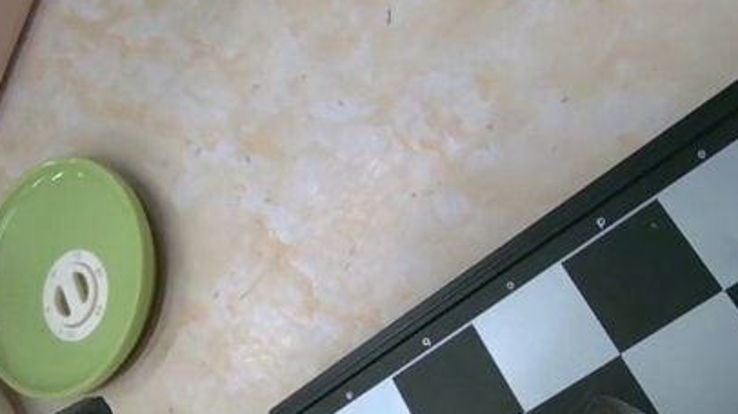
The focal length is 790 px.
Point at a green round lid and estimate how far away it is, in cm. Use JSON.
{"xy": [66, 258], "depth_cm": 37.5}
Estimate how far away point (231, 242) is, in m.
0.344
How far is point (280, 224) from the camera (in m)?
0.332
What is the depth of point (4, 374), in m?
0.377
